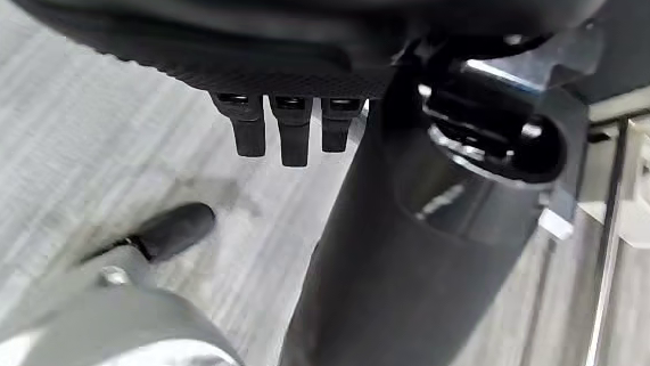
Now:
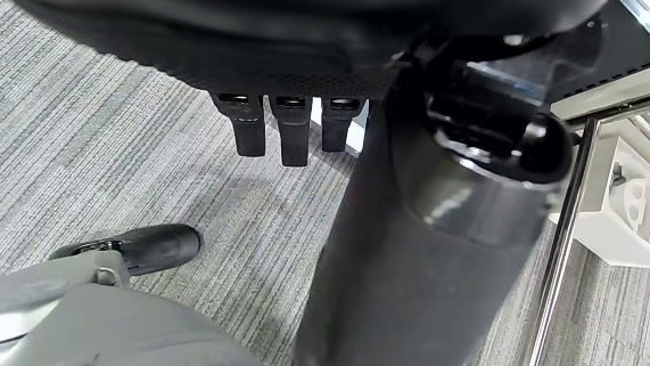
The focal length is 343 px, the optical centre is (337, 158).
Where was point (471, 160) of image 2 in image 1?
moved
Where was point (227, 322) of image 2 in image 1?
hidden
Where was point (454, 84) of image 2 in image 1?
on the gripper
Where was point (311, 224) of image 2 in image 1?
hidden
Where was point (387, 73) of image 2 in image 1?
on the gripper
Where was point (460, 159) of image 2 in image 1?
moved
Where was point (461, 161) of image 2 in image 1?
moved
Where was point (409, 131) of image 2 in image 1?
on the gripper
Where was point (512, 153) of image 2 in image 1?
on the gripper
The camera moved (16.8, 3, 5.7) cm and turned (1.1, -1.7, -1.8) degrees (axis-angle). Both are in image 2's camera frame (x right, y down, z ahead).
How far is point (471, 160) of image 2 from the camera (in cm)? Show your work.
Match in image 1: it moved, so can't triangulate
Depth by eye ≈ 7.5 cm
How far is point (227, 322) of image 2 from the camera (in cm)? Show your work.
Match in image 1: hidden, so can't triangulate
Depth by eye ≈ 59.9 cm
